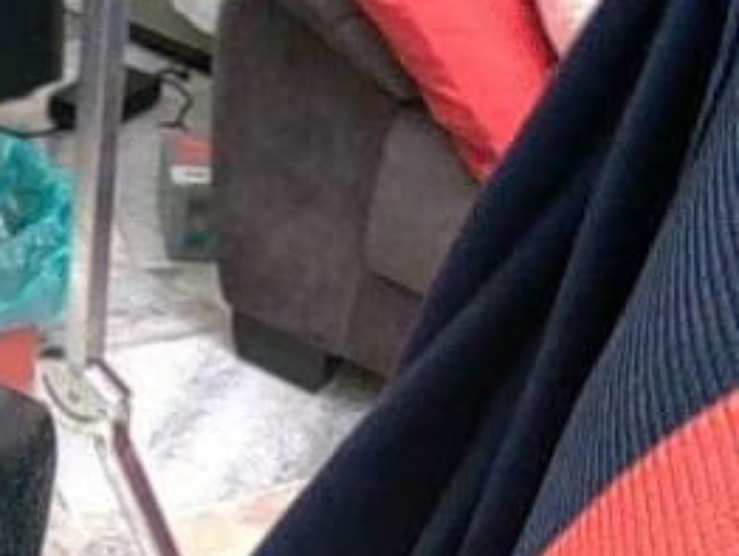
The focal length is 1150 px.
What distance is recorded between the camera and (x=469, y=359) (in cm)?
10.5

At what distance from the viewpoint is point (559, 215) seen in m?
0.10

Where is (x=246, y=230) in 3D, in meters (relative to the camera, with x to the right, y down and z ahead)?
(-0.128, -0.049, 1.223)

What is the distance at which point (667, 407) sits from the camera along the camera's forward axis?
6.1 cm

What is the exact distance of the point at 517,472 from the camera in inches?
3.80

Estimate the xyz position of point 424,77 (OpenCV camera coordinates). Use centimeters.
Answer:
(5.0, -17.3, 101.6)

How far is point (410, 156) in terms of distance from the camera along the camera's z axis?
3.503 feet

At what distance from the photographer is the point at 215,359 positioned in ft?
4.34

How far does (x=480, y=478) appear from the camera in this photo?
106mm

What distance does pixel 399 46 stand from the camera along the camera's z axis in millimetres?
1021

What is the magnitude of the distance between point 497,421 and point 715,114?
0.04 m

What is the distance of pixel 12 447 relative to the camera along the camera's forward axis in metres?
0.09

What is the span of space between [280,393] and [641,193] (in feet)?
4.01

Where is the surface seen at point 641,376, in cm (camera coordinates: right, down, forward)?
(1.5, 0.6, 6.4)
